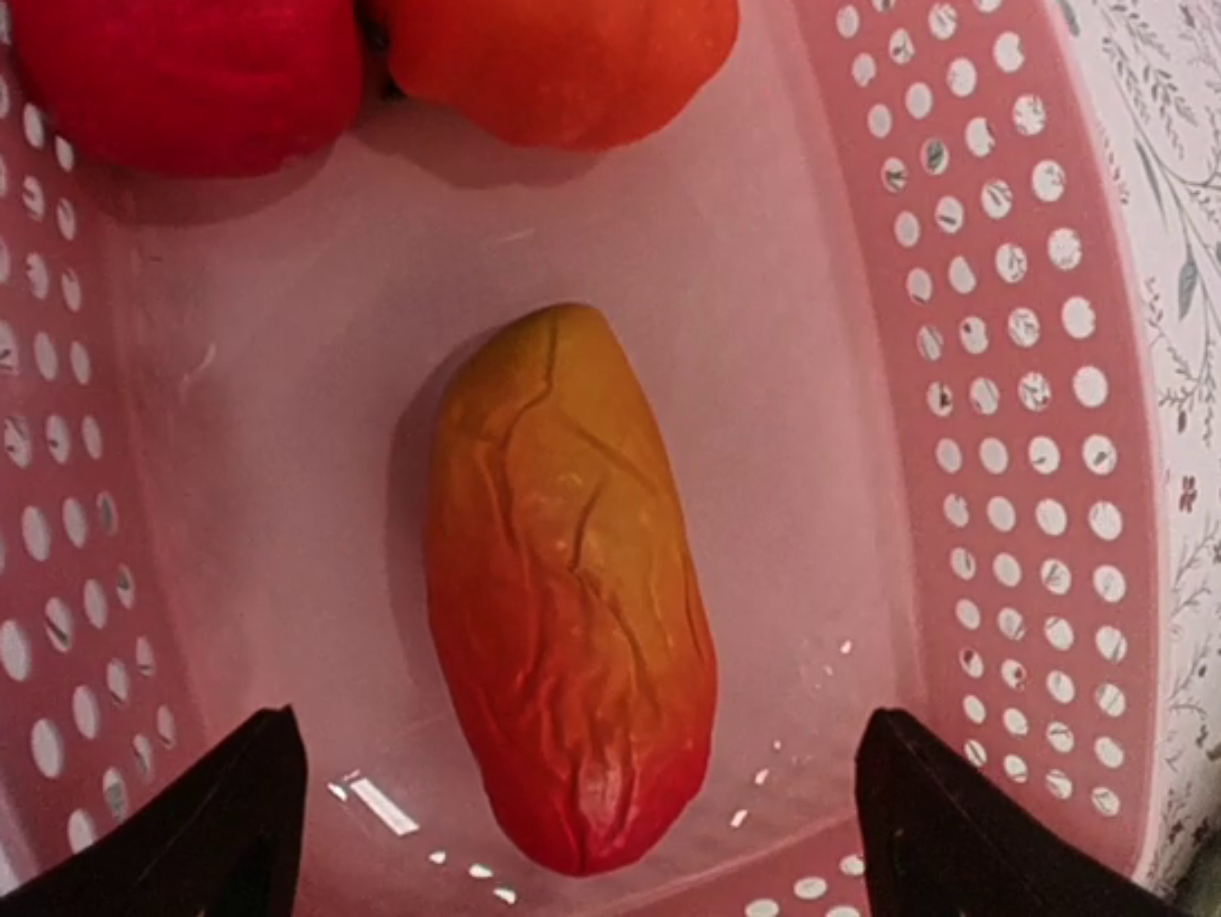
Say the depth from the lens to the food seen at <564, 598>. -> The z-distance from the camera to the food seen at <564, 598> is 12.5 cm.
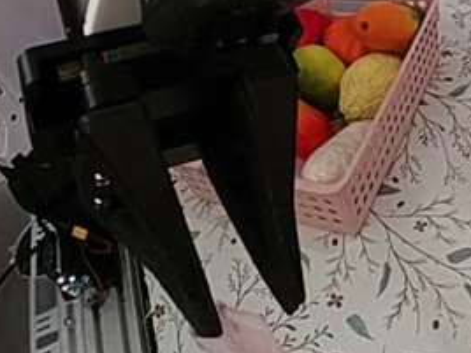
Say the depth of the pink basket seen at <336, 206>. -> The z-distance from the camera to the pink basket seen at <336, 206> is 51.6 cm.
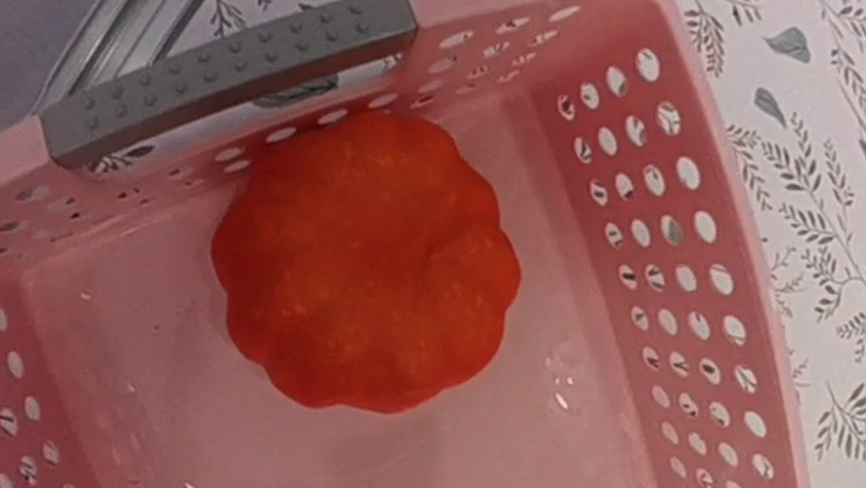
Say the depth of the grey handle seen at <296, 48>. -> The z-distance from the camera to the grey handle seen at <296, 48> is 11.1 cm.
